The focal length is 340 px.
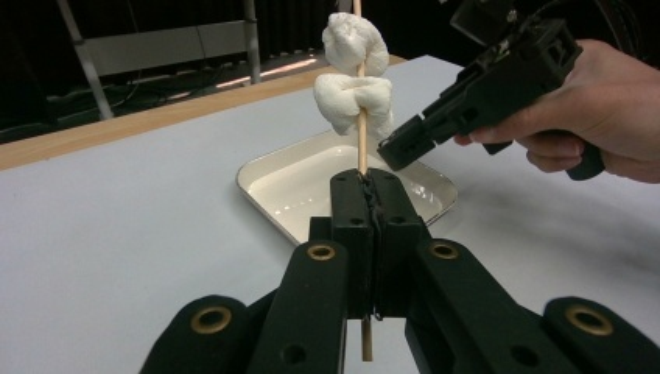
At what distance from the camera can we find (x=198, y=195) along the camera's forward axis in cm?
29.5

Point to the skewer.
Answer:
[361,151]

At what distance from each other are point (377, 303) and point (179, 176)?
0.28m

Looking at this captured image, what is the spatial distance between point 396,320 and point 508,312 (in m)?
0.17

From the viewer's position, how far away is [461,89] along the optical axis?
253 millimetres

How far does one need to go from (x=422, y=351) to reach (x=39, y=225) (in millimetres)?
307

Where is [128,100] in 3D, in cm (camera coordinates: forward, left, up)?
(174.7, 105.0, 45.3)

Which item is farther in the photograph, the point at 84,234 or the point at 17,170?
the point at 17,170

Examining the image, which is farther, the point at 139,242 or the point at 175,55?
the point at 175,55

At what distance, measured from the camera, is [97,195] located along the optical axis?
0.948 feet

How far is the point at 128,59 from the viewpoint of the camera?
148.3 centimetres

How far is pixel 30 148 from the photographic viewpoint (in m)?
0.37

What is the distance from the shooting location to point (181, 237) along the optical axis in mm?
256

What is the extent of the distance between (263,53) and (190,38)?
2.559ft

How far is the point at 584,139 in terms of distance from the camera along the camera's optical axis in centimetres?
22.2

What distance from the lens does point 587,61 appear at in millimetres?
208

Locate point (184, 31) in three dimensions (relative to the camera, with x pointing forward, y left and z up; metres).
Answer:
(1.560, 0.677, 0.722)

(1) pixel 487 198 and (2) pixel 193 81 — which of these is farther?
(2) pixel 193 81
